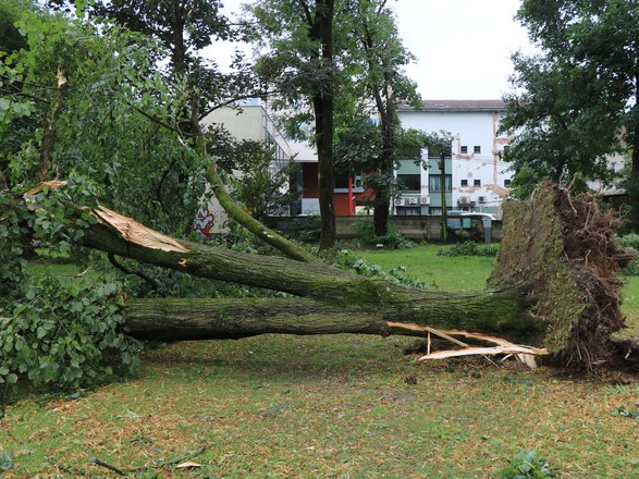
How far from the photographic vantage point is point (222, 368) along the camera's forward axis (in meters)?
5.03

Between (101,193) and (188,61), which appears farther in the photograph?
(188,61)

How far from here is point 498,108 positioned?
170 ft

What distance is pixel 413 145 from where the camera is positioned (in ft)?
73.4

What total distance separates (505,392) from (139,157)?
4.40 m

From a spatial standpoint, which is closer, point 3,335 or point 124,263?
point 3,335

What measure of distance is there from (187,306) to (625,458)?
3.50 metres

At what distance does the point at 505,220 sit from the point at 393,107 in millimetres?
17683

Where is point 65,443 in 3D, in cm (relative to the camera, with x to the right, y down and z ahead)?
(-144, 116, 321)

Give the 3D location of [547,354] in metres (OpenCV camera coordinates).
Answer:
(1.83, 0.92, 4.47)

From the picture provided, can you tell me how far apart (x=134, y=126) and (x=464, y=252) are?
13052 millimetres

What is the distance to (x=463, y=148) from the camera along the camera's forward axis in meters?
52.0

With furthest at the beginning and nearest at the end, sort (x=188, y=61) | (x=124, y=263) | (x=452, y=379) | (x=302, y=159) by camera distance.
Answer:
(x=302, y=159), (x=188, y=61), (x=124, y=263), (x=452, y=379)

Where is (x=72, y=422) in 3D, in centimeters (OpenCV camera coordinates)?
(-155, 115, 353)

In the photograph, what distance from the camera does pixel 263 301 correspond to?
4.98 m

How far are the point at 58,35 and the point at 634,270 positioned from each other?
11.3 meters

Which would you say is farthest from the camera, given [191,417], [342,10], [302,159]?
[302,159]

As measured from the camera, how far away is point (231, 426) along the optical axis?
3.49 m

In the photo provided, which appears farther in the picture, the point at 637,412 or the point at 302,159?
the point at 302,159

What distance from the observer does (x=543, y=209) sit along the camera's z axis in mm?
4855

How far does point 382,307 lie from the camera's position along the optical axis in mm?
4793

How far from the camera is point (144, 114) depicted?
6.03 meters

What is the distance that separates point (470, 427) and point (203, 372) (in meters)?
2.41
